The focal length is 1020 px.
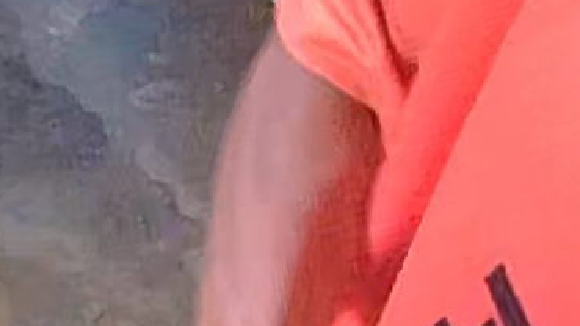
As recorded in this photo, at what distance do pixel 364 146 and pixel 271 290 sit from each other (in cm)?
6.3

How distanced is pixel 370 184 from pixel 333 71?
0.140 feet

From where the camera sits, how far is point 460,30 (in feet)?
1.08

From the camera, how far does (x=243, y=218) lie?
1.219ft

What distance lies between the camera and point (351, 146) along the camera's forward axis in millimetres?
372

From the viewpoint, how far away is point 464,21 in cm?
32.8

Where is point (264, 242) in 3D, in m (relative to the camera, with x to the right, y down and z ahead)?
(-0.009, 0.028, 0.363)

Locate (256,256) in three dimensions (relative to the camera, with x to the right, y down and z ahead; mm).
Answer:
(-12, 33, 360)

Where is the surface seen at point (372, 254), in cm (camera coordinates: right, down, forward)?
(2.9, 3.3, 36.5)

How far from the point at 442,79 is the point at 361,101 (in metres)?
0.04

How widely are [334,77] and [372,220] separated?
0.05 meters

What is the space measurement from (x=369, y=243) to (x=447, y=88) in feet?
0.21

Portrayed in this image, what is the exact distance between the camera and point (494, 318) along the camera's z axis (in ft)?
0.95

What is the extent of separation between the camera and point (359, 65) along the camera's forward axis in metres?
0.36

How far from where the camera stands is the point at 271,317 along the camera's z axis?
1.122ft

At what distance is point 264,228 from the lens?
368 millimetres

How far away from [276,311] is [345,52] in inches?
3.72

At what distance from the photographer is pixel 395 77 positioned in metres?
0.36
